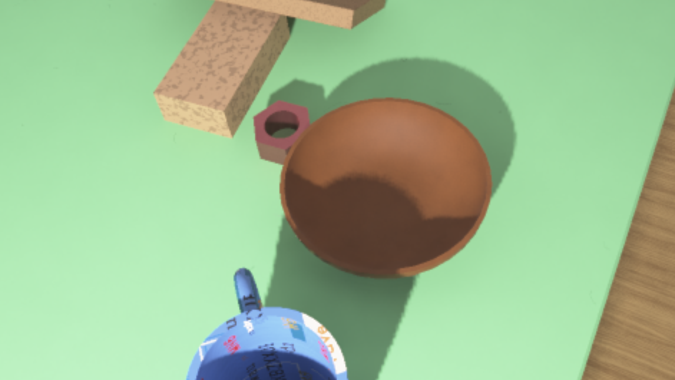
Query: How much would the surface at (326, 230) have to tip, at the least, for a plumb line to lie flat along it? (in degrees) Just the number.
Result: 57
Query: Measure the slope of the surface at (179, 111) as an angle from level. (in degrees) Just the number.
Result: 90
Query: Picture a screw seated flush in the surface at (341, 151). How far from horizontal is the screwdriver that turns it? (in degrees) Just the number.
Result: 49
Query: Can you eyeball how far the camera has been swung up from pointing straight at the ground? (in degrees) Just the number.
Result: 34
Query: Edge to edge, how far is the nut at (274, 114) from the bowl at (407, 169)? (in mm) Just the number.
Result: 10
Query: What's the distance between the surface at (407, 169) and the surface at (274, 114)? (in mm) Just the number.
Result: 101
